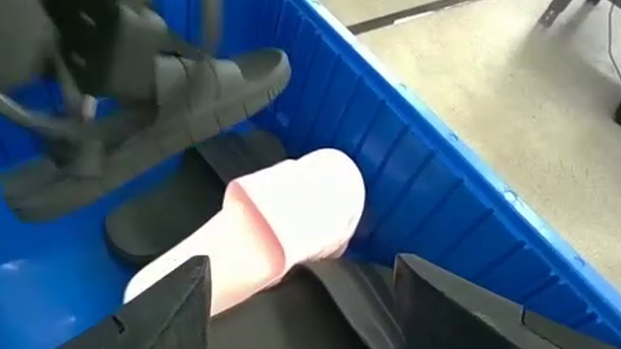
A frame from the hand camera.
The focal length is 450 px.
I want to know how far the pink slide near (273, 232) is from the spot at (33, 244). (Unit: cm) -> About 27.0 centimeters apart.
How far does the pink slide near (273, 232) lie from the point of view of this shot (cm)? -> 37.6 centimeters, roughly.
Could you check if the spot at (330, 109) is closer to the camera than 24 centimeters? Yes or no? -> No
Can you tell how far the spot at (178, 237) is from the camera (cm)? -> Approximately 43.8 centimeters.
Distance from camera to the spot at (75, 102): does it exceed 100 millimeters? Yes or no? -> Yes
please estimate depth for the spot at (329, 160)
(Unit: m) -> 0.442 meters.
